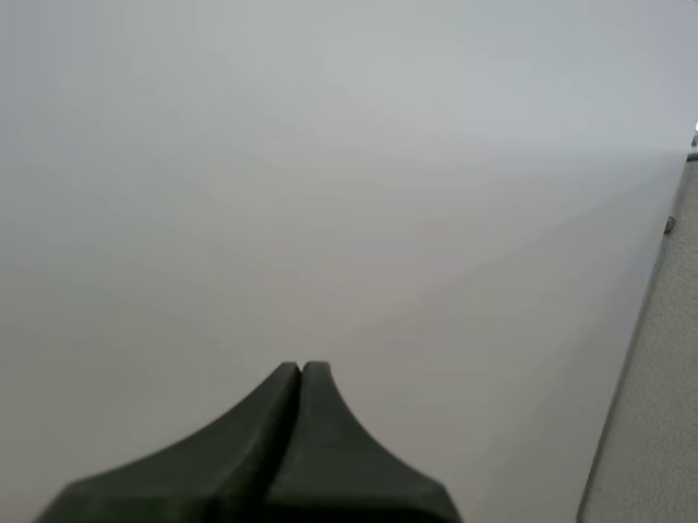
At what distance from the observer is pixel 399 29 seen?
0.392 metres

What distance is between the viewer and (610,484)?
0.492 meters

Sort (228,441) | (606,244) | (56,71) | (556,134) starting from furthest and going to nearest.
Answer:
(606,244) → (556,134) → (56,71) → (228,441)

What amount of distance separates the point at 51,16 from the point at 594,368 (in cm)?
64.0

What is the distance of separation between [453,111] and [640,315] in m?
0.323

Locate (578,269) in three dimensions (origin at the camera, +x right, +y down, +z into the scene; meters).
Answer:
(0.249, 0.004, 0.461)

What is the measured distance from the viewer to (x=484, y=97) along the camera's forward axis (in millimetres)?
414

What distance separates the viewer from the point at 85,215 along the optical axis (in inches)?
14.89

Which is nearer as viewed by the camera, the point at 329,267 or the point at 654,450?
the point at 329,267

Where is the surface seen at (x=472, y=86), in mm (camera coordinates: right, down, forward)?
(118, -175, 410)

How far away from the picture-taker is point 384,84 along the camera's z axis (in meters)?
0.397

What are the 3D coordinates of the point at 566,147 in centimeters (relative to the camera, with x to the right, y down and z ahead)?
(22.3, -12.3, 43.6)

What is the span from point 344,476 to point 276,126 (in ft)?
1.223

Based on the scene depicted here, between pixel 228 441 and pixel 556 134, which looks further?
pixel 556 134

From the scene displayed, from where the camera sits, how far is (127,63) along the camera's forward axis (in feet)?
1.188

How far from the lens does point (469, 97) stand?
411 millimetres

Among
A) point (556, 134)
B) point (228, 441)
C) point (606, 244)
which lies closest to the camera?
point (228, 441)

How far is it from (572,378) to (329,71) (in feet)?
1.392

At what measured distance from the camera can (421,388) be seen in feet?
1.494

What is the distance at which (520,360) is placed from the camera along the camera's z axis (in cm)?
46.8

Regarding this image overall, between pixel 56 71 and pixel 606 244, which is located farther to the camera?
pixel 606 244

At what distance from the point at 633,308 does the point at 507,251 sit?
17.6cm
